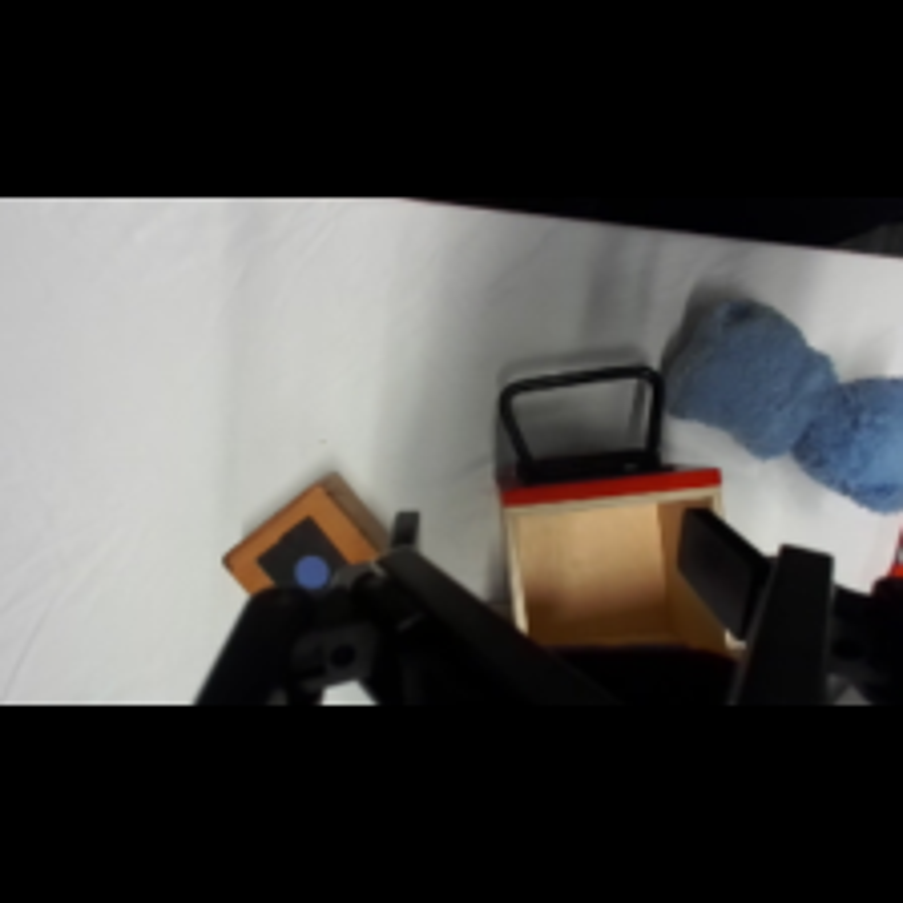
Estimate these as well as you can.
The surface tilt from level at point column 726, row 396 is 31 deg.
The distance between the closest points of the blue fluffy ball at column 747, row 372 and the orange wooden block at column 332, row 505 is 0.208m.
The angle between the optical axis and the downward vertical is 8 deg.
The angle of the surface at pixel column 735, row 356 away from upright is 74 deg.
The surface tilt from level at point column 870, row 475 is 22 deg.
